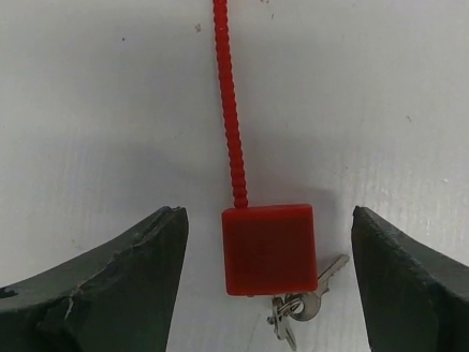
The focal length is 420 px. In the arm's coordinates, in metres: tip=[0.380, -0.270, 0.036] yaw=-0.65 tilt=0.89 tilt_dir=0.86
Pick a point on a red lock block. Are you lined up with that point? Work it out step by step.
Red lock block: pixel (269, 252)
Where the gripper would land if lowered straight down: (266, 216)
Error right in the image: about 0.001 m
Error up in the image: about -0.013 m
Image right, in the arm's axes = (cos(yaw), sin(yaw)) = (cos(-0.65), sin(-0.65)) = (0.796, -0.605)
Image up, in the arm's axes = (-sin(yaw), cos(yaw)) = (0.605, 0.796)
Move = error right * image right + error up * image up = 0.001 * (0.796, -0.605) + (-0.013) * (0.605, 0.796) = (-0.007, -0.011) m
Goal = tip + move = (0.380, -0.270) + (-0.007, -0.011) = (0.373, -0.281) m
Distance to move = sqrt((-0.007)^2 + (-0.011)^2) = 0.013 m
Lined up (within 0.02 m)? 0.013 < 0.02, so yes
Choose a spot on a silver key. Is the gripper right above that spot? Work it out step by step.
Silver key: pixel (310, 307)
Where the gripper would land if lowered straight down: (266, 216)
Error right in the image: about 0.018 m
Error up in the image: about -0.037 m
Image right, in the arm's axes = (cos(yaw), sin(yaw)) = (cos(-0.65), sin(-0.65)) = (0.796, -0.605)
Image up, in the arm's axes = (-sin(yaw), cos(yaw)) = (0.605, 0.796)
Move = error right * image right + error up * image up = 0.018 * (0.796, -0.605) + (-0.037) * (0.605, 0.796) = (-0.008, -0.040) m
Goal = tip + move = (0.380, -0.270) + (-0.008, -0.040) = (0.372, -0.310) m
Distance to move = sqrt((-0.008)^2 + (-0.040)^2) = 0.041 m
Lined up (within 0.02 m)? 0.041 >= 0.02, so no
